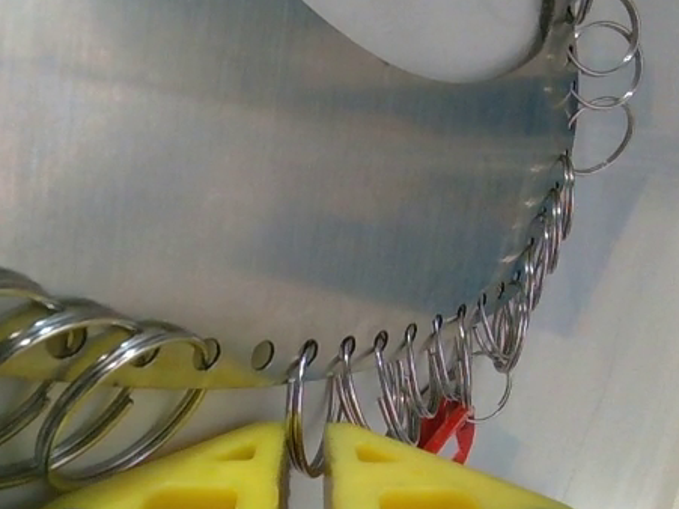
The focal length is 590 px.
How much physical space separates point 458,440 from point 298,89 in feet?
0.323

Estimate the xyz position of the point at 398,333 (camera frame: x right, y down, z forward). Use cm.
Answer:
(1.1, 1.5, 11.7)

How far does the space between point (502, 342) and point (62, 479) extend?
11.2 cm

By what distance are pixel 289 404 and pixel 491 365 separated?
0.257 feet

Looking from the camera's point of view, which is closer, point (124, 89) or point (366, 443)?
point (124, 89)

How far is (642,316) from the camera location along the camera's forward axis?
0.295 metres

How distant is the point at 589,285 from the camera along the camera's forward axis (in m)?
0.215

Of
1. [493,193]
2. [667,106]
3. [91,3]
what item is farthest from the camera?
[667,106]

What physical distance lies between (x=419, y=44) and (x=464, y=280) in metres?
0.053

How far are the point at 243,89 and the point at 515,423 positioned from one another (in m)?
0.150

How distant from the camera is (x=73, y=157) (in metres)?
0.059

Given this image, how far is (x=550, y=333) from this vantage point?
0.632 ft

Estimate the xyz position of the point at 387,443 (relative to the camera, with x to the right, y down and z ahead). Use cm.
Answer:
(0.7, 2.6, 8.3)

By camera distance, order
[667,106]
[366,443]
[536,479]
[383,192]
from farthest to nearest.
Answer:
[667,106]
[536,479]
[383,192]
[366,443]

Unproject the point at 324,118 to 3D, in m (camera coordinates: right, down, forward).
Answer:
(-0.002, -0.020, 0.088)

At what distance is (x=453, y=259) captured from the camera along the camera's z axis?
4.99 inches

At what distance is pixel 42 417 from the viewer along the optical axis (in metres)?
0.063

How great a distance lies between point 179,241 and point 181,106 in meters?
0.017

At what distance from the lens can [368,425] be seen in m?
0.117

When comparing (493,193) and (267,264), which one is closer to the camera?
(267,264)

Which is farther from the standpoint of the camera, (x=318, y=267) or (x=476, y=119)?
(x=476, y=119)

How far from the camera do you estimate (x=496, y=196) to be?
0.135m

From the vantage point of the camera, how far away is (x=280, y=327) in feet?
0.298
